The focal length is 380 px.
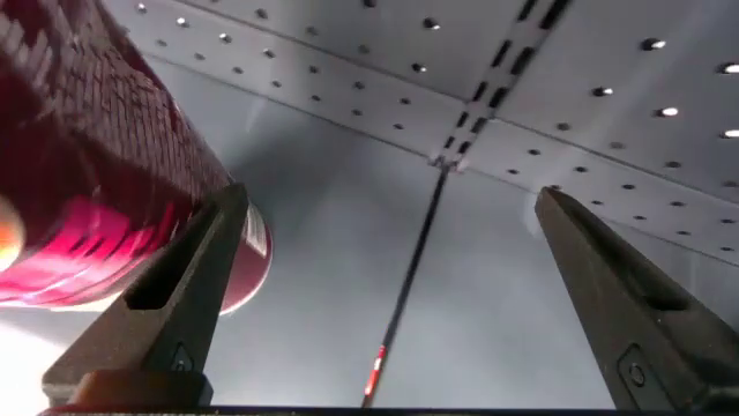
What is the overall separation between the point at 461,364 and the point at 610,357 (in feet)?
0.390

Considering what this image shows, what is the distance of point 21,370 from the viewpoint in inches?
7.64

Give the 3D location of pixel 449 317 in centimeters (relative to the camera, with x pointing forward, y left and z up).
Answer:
(20.1, -4.4, -5.8)

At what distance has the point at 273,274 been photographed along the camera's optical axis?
208 millimetres

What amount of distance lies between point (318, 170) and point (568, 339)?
0.167m

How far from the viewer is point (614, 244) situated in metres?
0.090

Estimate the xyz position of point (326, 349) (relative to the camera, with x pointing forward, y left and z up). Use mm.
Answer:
(194, 21, -73)

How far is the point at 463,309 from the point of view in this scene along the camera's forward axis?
0.203 m

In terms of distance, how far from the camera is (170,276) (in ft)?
0.274

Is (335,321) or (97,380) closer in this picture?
(97,380)

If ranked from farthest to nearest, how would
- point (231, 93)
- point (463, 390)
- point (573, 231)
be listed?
1. point (231, 93)
2. point (463, 390)
3. point (573, 231)

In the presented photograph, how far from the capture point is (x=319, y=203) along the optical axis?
0.220 m

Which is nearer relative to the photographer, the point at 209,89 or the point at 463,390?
the point at 463,390

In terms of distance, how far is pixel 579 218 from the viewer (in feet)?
0.329

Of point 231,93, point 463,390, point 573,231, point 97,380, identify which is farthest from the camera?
point 231,93

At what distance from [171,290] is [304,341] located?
124 millimetres

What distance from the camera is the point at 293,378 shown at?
0.623 feet

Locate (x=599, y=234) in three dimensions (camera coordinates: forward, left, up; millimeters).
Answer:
(94, -59, -6)

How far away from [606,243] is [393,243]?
5.14 inches

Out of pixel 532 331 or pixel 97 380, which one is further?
pixel 532 331

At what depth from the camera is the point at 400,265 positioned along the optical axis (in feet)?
0.688

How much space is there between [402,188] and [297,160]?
65 mm

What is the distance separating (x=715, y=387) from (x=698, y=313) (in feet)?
0.059
